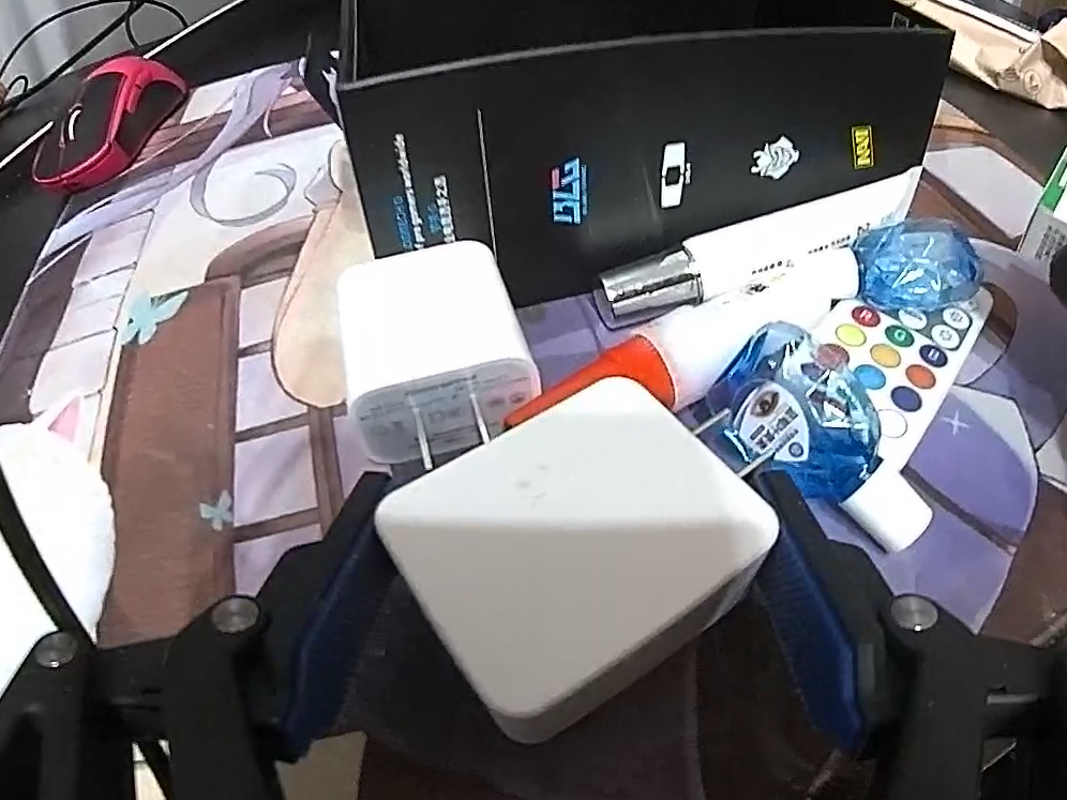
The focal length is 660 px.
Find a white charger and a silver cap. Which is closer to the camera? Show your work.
White charger: pixel (434, 346), depth ≈ 13.7 cm
Silver cap: pixel (661, 283), depth ≈ 17.0 cm
Depths: 13.7 < 17.0
Closer to the camera: white charger
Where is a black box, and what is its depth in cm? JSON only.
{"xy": [577, 109], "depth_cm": 14.7}
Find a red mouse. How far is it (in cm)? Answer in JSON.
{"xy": [125, 100], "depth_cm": 25.2}
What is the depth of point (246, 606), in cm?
7.3
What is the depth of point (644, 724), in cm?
10.1
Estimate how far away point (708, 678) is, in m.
0.11
